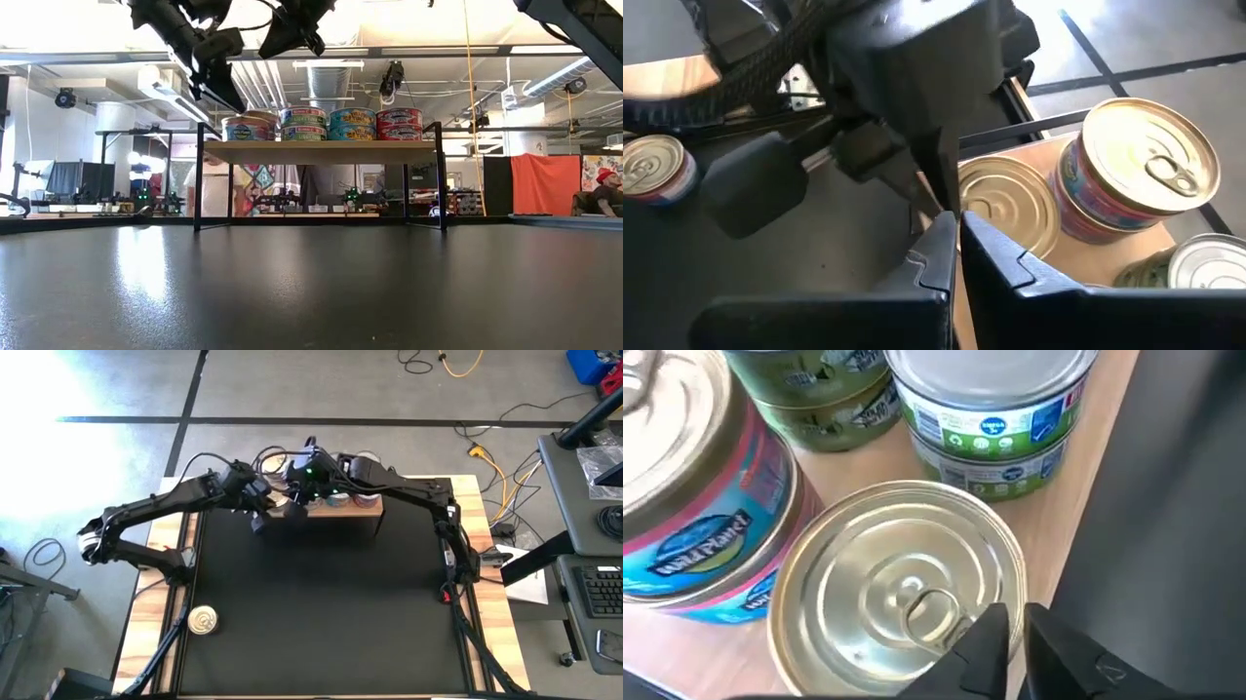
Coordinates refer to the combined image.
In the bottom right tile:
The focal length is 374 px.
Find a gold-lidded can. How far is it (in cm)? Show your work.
Pixel: (898, 591)
Edges: (775, 588), (1025, 588)
Span in the image = 1025 - 775 = 250 px
Actual span: about 8.3 cm
Distance = focal length * actual span / span in the image = 374 * 8.3 / 250 = 12.4 cm
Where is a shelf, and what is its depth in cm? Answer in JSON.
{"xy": [1100, 446], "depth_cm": 20.6}
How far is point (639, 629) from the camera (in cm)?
16.5
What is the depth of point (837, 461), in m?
0.20
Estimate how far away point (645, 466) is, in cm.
10.3
